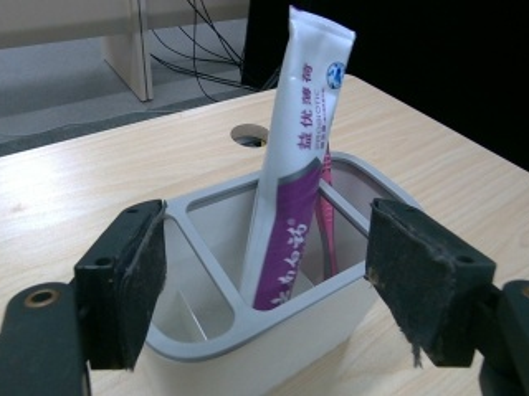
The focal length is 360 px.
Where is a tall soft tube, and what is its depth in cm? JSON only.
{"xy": [321, 40], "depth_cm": 15.7}
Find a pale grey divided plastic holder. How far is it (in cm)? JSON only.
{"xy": [230, 348], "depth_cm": 12.4}
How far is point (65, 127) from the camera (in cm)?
149.8
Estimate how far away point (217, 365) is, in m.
0.129
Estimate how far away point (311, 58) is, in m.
0.159
